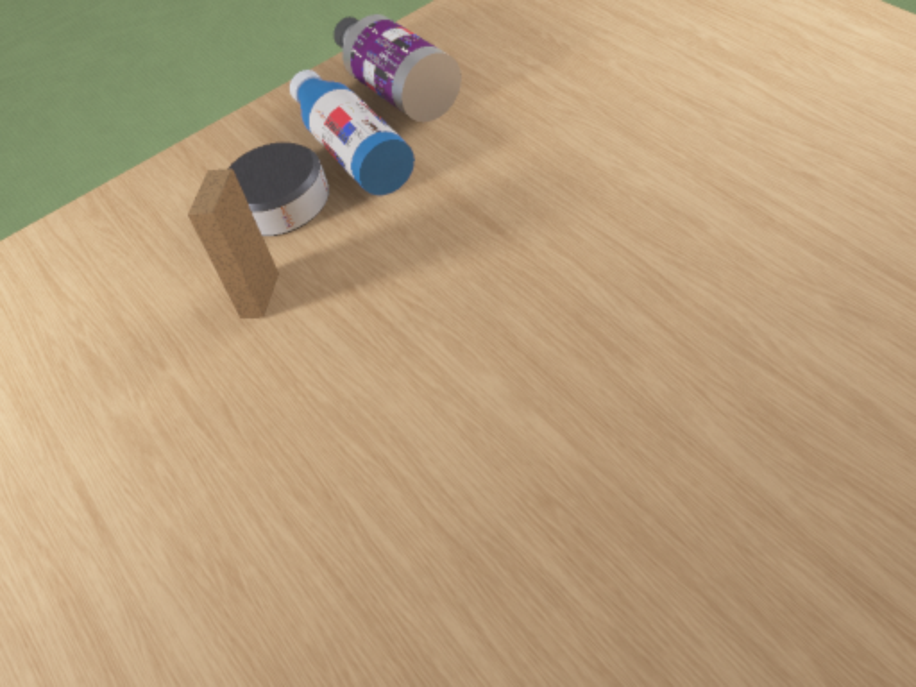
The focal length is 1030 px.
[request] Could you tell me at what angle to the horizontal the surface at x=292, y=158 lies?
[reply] About 0 deg.
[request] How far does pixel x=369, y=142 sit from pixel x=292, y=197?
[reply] About 7.5cm.
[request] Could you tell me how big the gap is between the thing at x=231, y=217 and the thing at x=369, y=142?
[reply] About 9.5cm.
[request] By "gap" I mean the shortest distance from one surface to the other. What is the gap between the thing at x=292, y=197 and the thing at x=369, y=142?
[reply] About 1.3cm.
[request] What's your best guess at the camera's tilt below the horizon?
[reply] About 47 deg.
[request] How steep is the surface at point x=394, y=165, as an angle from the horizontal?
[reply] About 90 deg.
